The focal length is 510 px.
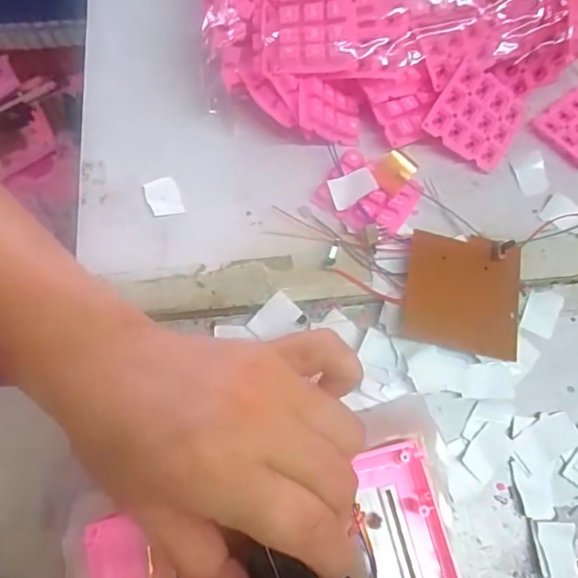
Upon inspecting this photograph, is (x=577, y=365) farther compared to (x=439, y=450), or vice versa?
(x=577, y=365)

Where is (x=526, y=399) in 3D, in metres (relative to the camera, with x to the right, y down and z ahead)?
(0.139, 0.065, 0.298)

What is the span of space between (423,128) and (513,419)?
0.618 ft

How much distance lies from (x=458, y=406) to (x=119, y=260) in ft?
0.73

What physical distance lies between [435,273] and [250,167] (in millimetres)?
140

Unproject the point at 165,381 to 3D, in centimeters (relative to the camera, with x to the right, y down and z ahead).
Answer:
(-4.8, 3.6, 19.5)

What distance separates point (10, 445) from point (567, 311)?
38.1 cm

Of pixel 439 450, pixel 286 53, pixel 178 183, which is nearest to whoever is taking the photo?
pixel 439 450

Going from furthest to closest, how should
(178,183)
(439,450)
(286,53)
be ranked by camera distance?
(178,183) > (286,53) > (439,450)

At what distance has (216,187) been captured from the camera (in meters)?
0.34

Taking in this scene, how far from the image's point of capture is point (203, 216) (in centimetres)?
33.0

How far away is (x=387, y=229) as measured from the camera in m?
0.31

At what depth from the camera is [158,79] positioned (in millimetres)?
372

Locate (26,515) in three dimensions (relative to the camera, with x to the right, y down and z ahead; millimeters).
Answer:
(-165, 142, 319)

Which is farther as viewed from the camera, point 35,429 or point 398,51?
point 35,429

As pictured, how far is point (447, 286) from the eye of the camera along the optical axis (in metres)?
0.31

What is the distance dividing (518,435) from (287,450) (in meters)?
0.17

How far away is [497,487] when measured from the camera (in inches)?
11.21

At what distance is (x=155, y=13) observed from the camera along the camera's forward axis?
39.3 cm

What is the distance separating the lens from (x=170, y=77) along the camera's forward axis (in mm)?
371

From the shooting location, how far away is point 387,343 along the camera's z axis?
30.4cm

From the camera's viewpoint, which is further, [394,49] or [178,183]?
[178,183]

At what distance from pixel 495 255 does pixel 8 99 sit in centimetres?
106.7
